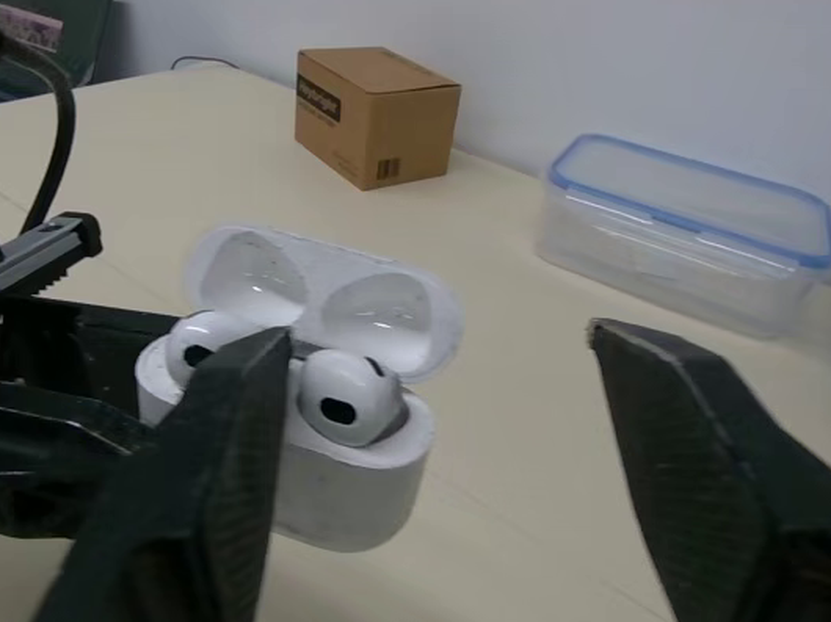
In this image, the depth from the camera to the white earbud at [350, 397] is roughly 9.3 cm.
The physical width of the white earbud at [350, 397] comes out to 1.6 cm.
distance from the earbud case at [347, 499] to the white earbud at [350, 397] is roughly 1.8 cm
